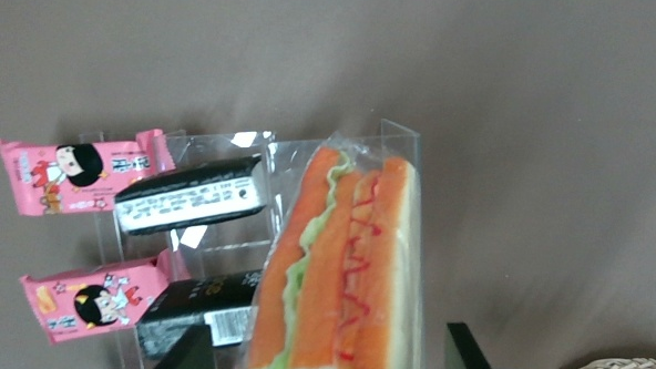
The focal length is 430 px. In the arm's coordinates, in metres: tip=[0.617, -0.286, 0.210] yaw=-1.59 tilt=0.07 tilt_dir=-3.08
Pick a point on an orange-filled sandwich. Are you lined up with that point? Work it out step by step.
Orange-filled sandwich: pixel (337, 283)
Spot straight below the gripper: (332, 330)
Offset right in the picture ≈ 0.003 m
Offset up in the picture ≈ 0.024 m
Picture right, in the arm's axes = (cos(yaw), sin(yaw)) = (cos(-1.59), sin(-1.59)) = (-0.019, -1.000)
Picture up, in the arm's axes = (-sin(yaw), cos(yaw)) = (1.000, -0.019)
Move = offset right × picture right + offset up × picture up = 0.003 × (-0.019, -1.000) + 0.024 × (1.000, -0.019) = (0.024, -0.003) m
Target = tip + move = (0.617, -0.286) + (0.024, -0.003) = (0.641, -0.289) m
Length of the move = √(0.024² + (-0.003)²) = 0.024 m
Lined up (within 0.02 m)? 0.024 ≥ 0.02, so no
